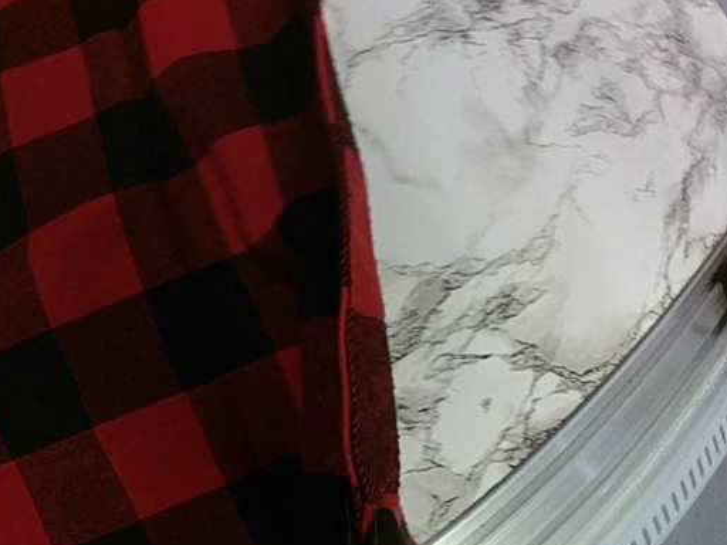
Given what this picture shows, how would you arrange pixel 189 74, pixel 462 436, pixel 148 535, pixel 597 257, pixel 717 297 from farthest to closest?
pixel 717 297 → pixel 597 257 → pixel 462 436 → pixel 189 74 → pixel 148 535

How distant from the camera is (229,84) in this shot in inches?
7.14

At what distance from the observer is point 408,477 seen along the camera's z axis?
0.190 meters

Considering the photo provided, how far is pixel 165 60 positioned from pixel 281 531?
0.195 meters

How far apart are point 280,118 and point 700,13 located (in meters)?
0.418

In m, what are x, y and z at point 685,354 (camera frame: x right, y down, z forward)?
(0.200, 0.050, 0.250)

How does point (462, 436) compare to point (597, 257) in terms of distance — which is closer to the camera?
point (462, 436)

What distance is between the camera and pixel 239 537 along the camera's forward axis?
159mm

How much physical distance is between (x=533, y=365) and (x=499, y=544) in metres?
0.089

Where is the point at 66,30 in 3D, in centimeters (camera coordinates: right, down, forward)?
(-13.4, -11.0, 17.0)

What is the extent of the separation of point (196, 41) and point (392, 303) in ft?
0.461

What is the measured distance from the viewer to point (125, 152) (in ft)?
0.562

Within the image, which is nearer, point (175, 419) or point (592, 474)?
point (175, 419)

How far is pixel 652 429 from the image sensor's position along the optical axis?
9.21 inches

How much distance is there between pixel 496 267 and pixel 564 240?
0.150 ft

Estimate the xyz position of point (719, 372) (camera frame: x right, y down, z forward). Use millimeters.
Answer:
(241, 67, 259)

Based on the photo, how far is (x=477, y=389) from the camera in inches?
8.03

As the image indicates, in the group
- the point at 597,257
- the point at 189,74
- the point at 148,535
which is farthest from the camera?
the point at 597,257

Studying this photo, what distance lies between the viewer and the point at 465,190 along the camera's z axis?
0.710 ft

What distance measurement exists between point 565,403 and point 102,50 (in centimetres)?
27.2

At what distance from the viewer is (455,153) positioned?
0.715 feet

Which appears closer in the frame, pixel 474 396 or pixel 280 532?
pixel 280 532

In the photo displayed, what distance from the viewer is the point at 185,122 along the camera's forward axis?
0.174m
